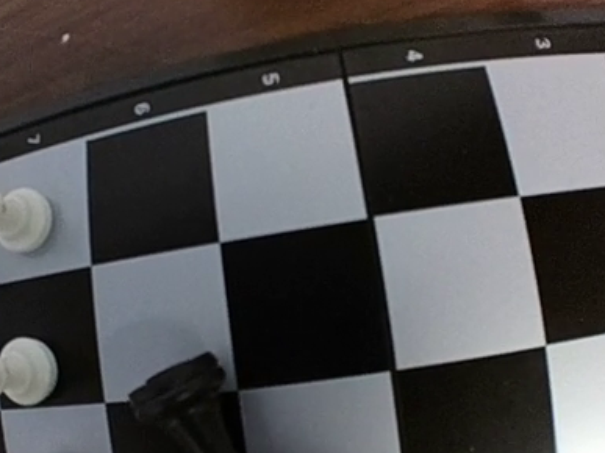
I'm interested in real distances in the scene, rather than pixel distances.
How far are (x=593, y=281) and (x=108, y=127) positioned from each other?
11.6 cm

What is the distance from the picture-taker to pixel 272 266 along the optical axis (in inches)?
4.30

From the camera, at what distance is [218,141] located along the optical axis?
0.117 metres

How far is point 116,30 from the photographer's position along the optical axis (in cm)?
14.7

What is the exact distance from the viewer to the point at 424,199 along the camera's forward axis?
0.108 metres

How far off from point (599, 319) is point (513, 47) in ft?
0.211

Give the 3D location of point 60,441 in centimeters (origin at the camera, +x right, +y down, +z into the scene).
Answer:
(-5.7, 4.9, 10.7)

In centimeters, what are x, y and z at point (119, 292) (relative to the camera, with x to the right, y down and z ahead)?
(-4.1, 1.4, 11.2)

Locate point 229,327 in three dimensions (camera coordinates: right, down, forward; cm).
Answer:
(-1.5, 2.1, 10.8)

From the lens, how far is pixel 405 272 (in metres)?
0.105

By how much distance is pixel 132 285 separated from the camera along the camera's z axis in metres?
0.112

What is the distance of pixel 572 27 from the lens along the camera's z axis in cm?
11.3

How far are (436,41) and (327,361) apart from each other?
7.6 centimetres

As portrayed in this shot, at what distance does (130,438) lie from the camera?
4.14 inches

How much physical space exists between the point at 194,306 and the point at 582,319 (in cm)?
8.2

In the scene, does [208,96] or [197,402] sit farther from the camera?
[208,96]

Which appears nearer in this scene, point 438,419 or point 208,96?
point 438,419

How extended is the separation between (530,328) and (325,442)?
48 mm

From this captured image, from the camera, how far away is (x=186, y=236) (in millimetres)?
113

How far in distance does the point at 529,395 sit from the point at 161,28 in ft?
0.446

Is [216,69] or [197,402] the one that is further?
[216,69]
